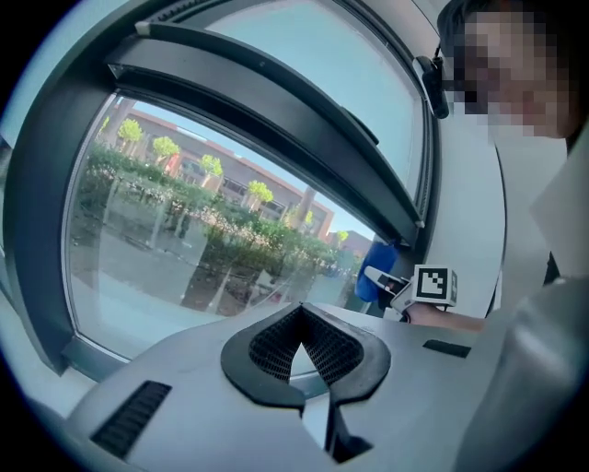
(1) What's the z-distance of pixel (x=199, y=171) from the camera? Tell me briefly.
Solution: The depth is 0.209 metres.
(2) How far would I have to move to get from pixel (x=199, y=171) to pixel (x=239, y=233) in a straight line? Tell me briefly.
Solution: Straight line: 0.144 metres.
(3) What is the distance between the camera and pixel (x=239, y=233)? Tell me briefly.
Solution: Roughly 0.274 metres.
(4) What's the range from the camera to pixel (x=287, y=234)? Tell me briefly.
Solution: Its depth is about 0.322 metres.
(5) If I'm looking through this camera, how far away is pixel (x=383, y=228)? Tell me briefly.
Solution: Roughly 0.389 metres from the viewpoint.
